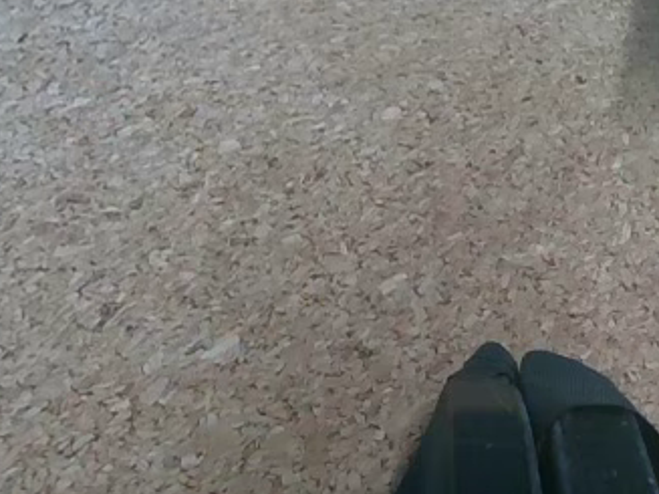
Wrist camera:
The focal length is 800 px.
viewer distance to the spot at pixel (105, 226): 12.2 centimeters.
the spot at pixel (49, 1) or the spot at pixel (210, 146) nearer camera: The spot at pixel (210, 146).
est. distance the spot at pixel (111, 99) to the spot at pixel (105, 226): 2.8 centimeters.
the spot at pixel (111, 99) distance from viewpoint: 14.0 centimeters.
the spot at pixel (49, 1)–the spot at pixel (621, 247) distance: 11.3 centimeters.
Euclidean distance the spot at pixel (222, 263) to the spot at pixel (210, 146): 2.4 centimeters.
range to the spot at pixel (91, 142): 13.4 centimeters.
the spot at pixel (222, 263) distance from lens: 11.7 centimeters.
